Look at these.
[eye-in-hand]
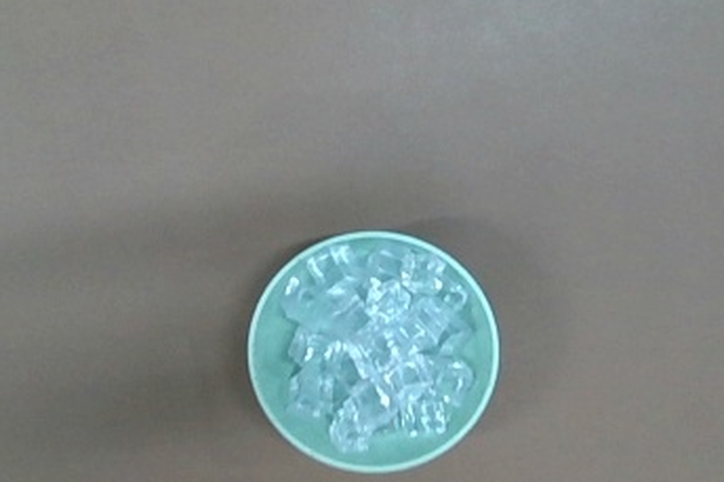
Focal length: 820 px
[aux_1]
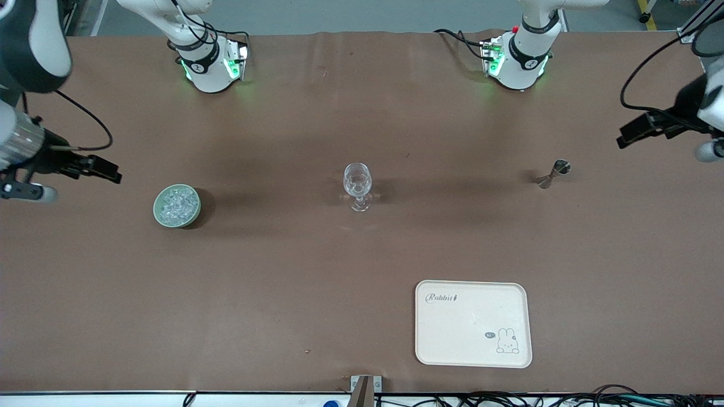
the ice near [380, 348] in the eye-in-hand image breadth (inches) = 4
